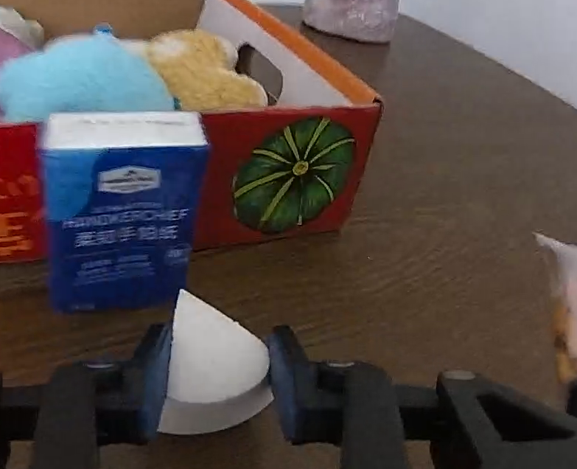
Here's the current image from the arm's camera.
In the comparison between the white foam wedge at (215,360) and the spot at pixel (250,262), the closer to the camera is the white foam wedge at (215,360).
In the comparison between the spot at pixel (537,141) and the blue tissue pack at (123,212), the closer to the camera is the blue tissue pack at (123,212).
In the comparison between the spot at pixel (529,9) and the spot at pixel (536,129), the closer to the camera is the spot at pixel (536,129).
